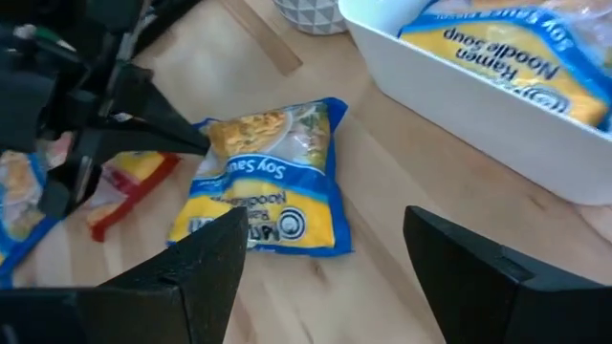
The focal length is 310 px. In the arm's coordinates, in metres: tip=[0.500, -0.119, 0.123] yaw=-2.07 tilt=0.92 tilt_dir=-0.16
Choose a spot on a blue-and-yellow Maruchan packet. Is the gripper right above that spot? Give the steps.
Blue-and-yellow Maruchan packet: at (266, 171)
Where the gripper would land: (390, 274)
Offset right in the image ≈ -0.070 m
Offset up in the image ≈ 0.066 m
Image right, in the arm's axes = (cos(yaw), sin(yaw)) = (cos(-2.07), sin(-2.07)) = (-0.479, -0.878)
Image up, in the arm's axes = (-sin(yaw), cos(yaw)) = (0.878, -0.479)
Move = offset right × image right + offset up × image up = -0.070 × (-0.479, -0.878) + 0.066 × (0.878, -0.479) = (0.091, 0.030) m
Goal = tip + move = (0.500, -0.119) + (0.091, 0.030) = (0.591, -0.089) m
Distance to move = √(0.091² + 0.030²) = 0.096 m
Lined up (within 0.02 m)? 0.096 ≥ 0.02, so no
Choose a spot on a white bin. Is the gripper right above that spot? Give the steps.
White bin: at (547, 146)
Where the gripper would land: (390, 274)
Offset right in the image ≈ 0.090 m
Offset up in the image ≈ 0.046 m
Image right, in the arm's axes = (cos(yaw), sin(yaw)) = (cos(-2.07), sin(-2.07)) = (-0.479, -0.878)
Image up, in the arm's axes = (-sin(yaw), cos(yaw)) = (0.878, -0.479)
Move = offset right × image right + offset up × image up = 0.090 × (-0.479, -0.878) + 0.046 × (0.878, -0.479) = (-0.003, -0.101) m
Goal = tip + move = (0.500, -0.119) + (-0.003, -0.101) = (0.497, -0.220) m
Distance to move = √((-0.003)² + (-0.101)²) = 0.101 m
Lined up (within 0.02 m)? 0.101 ≥ 0.02, so no
